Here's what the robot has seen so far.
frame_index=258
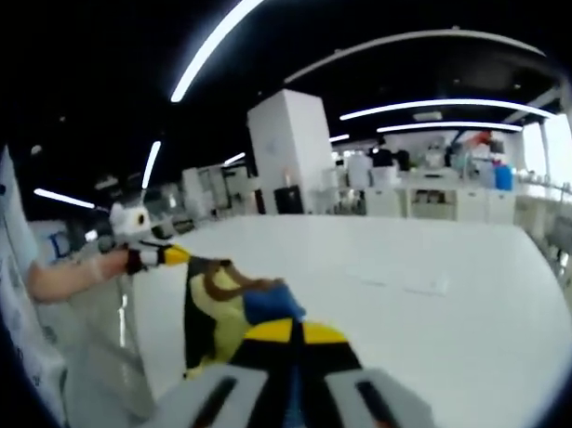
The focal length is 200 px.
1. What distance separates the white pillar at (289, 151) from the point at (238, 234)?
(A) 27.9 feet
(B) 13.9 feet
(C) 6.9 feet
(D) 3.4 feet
(C)
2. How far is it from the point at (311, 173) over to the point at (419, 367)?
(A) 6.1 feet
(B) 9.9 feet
(B)
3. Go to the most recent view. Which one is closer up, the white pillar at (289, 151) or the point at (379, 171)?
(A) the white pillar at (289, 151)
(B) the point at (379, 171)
(B)
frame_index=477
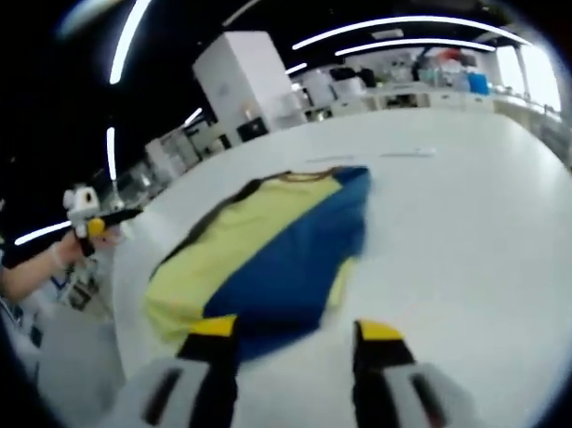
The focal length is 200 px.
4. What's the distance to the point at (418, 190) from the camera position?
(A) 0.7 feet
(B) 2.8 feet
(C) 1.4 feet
(A)
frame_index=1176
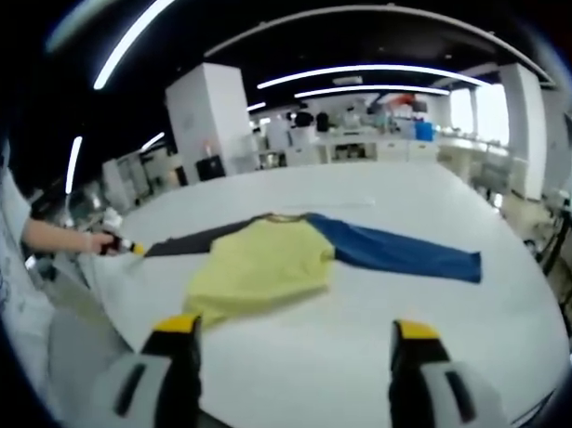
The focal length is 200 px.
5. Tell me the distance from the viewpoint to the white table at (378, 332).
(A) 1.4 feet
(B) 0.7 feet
(B)
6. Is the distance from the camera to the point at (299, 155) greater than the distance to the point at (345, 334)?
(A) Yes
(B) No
(A)
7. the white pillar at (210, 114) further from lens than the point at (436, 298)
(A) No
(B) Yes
(B)
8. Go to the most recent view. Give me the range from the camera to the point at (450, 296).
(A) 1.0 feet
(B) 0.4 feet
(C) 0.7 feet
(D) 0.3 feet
(C)
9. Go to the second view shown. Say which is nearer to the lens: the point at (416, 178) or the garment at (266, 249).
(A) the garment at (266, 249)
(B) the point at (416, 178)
(A)
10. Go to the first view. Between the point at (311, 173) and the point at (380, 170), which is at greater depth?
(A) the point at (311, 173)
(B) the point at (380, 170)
(A)
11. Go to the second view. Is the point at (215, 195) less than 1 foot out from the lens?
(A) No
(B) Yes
(A)
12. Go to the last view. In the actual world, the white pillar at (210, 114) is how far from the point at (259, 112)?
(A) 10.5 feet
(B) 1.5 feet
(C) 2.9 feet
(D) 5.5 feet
(A)
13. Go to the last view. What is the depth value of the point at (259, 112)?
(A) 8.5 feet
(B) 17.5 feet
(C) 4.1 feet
(B)
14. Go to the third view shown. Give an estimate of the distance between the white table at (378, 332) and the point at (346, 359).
0.2 feet
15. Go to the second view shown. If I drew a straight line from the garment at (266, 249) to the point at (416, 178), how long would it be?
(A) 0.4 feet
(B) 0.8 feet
(B)
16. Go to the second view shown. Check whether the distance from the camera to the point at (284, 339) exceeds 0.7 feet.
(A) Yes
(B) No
(B)
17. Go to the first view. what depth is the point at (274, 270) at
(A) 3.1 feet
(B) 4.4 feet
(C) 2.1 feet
(C)
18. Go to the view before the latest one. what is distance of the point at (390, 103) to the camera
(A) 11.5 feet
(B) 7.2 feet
(A)
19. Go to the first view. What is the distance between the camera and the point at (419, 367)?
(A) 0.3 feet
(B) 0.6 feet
(B)
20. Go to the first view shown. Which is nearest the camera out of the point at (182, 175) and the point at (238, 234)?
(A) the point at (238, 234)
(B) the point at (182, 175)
(A)
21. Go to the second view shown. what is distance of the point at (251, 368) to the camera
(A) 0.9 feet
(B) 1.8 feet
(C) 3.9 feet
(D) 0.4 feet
(D)
